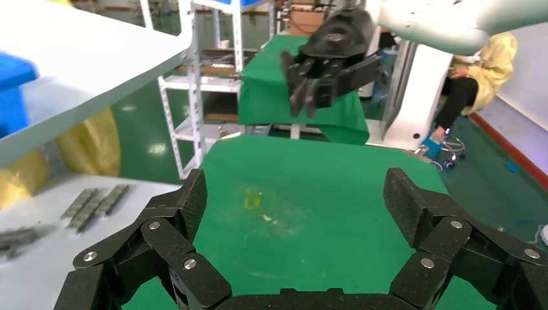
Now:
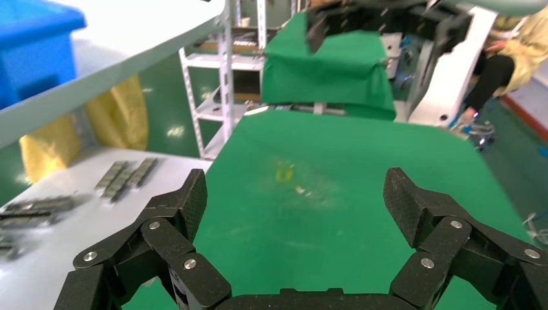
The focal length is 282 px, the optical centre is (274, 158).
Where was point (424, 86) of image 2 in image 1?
[396, 106]
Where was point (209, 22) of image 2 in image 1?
[174, 57]
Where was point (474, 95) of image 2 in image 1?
[442, 115]
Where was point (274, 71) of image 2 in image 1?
[251, 93]
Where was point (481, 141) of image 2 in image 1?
[453, 158]
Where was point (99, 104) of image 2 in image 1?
[69, 132]
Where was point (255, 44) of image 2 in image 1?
[233, 67]
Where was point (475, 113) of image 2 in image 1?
[446, 131]
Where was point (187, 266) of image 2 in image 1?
on the gripper
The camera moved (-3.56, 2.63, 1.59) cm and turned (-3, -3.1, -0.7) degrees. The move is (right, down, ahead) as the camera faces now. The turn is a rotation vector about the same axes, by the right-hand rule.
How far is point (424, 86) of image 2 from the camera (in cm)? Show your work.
Same point in image 1: (396, 106)
Lens distortion: small
With the camera's turn undone = (396, 106) rotated by (3, 3.1, 0.7) degrees = (417, 91)
Parallax in x = 417 - 424 = -7 px, too small to triangulate
Estimated depth ~ 170.8 cm
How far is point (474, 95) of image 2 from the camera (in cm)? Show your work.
Same point in image 1: (442, 115)
Lens distortion: small
With the camera's turn undone = (442, 115) rotated by (3, 3.1, 0.7) degrees = (466, 100)
Parallax in x = 466 - 474 = -8 px, too small to triangulate
Estimated depth ~ 168.8 cm
